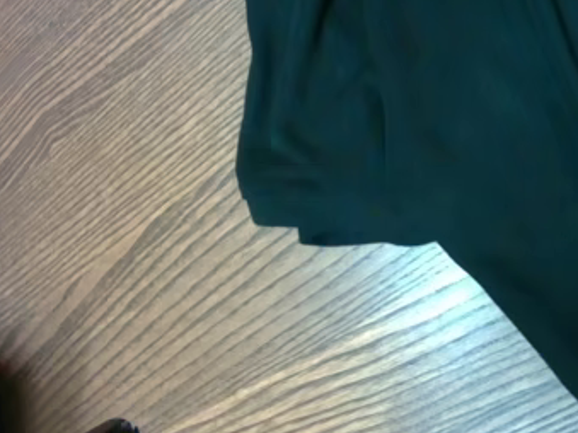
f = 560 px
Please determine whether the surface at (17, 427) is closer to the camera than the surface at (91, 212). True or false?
false
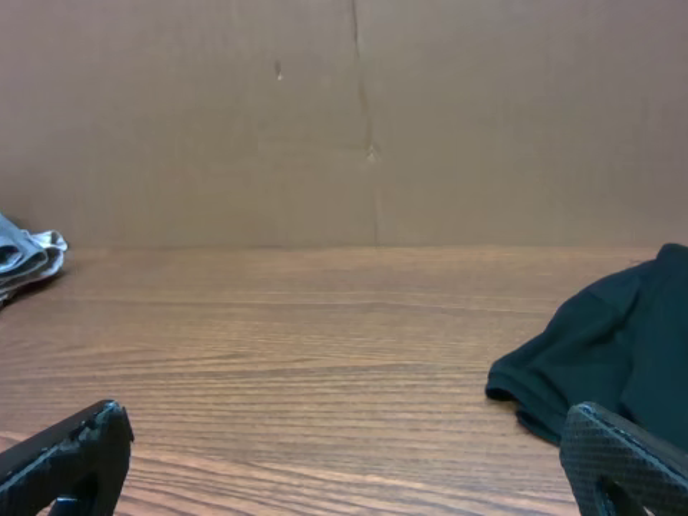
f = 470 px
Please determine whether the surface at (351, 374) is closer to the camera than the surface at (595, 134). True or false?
true
